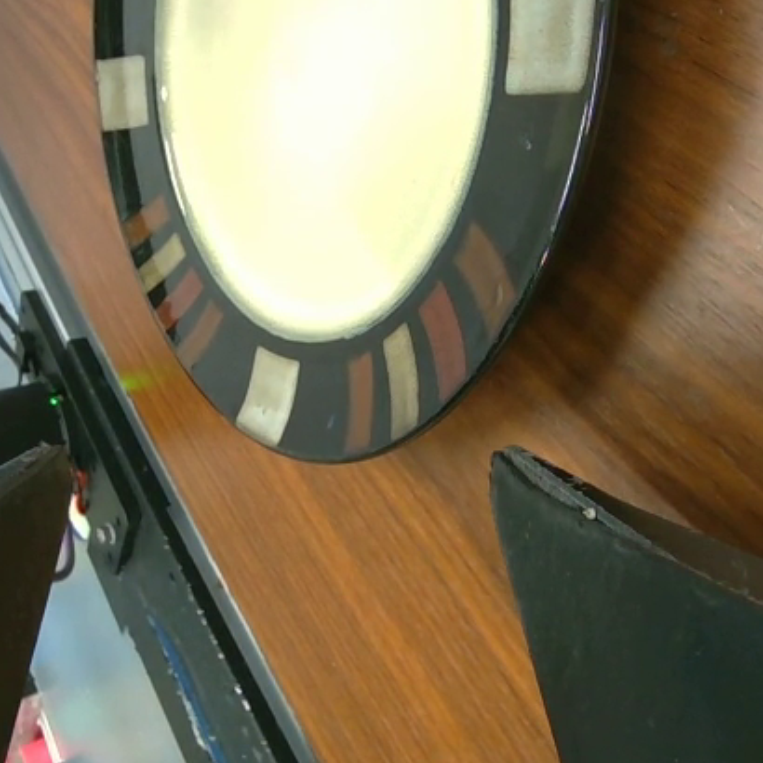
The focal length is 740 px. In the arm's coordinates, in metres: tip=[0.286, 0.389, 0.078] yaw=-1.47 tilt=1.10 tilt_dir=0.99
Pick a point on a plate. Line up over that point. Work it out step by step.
Plate: pixel (348, 97)
Where the gripper would land: (419, 421)
Gap right in the picture ≈ -0.044 m
Gap up in the picture ≈ 0.074 m
Picture right, in the arm's axes = (cos(yaw), sin(yaw)) = (cos(-1.47), sin(-1.47)) = (0.101, -0.995)
Picture up, in the arm's axes = (-sin(yaw), cos(yaw)) = (0.995, 0.101)
Move = gap right * picture right + gap up * picture up = -0.044 * (0.101, -0.995) + 0.074 * (0.995, 0.101) = (0.069, 0.051) m
Target = tip + move = (0.286, 0.389) + (0.069, 0.051) = (0.355, 0.440) m
Distance to move = sqrt(0.069^2 + 0.051^2) = 0.086 m
Lined up to begin with (within 0.02 m)? 0.086 >= 0.02, so no
